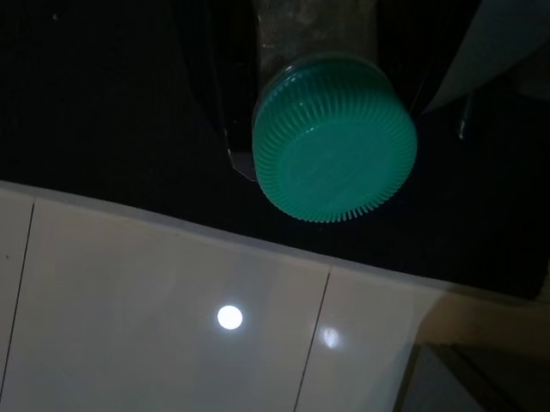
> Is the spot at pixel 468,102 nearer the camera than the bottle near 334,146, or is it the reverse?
The bottle near 334,146.
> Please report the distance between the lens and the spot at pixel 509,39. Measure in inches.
About 3.1 inches.
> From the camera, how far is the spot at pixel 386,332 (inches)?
About 25.8 inches.
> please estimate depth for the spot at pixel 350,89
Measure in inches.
About 2.4 inches.
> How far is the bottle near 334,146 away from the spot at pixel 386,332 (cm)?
About 67.0 centimeters.
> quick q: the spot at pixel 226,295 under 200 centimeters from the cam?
Yes.
